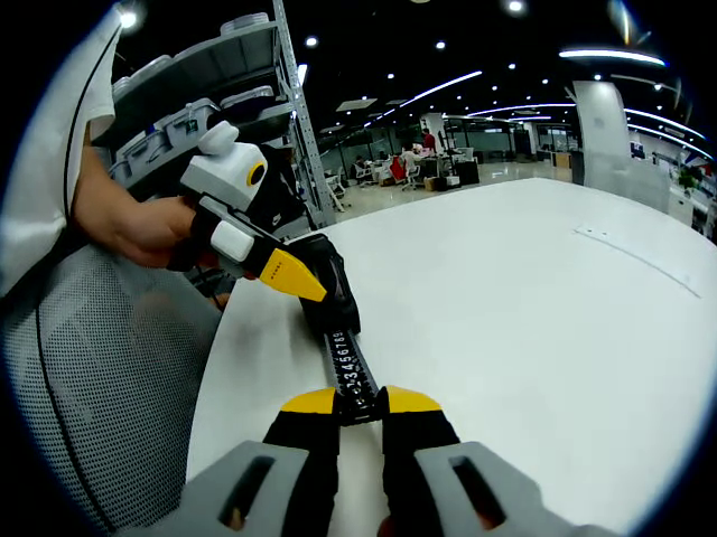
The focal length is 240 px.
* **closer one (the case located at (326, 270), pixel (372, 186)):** The case located at (326, 270)
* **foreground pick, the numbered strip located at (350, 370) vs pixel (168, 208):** The numbered strip located at (350, 370)
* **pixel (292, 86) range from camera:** 76.7cm
